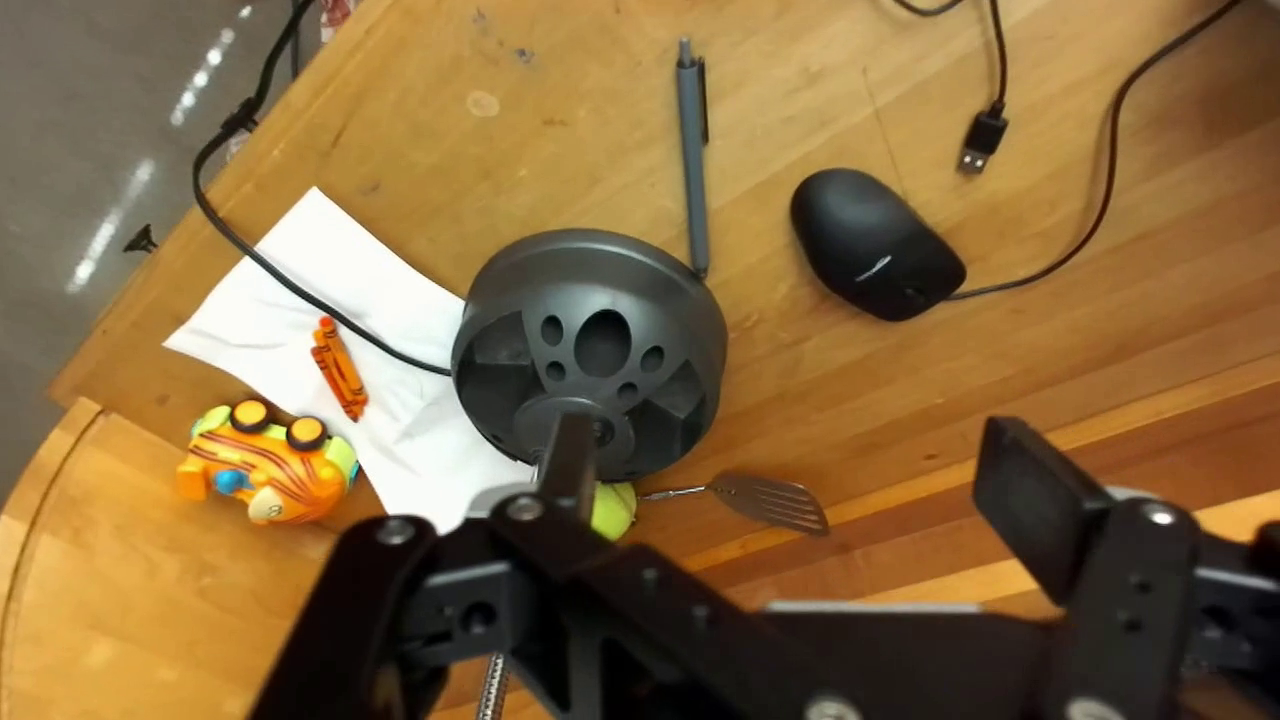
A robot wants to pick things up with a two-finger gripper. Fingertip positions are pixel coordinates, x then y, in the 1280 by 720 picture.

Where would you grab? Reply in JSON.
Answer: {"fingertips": [[818, 289], [931, 194]]}

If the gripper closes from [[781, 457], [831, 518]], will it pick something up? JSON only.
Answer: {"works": true}

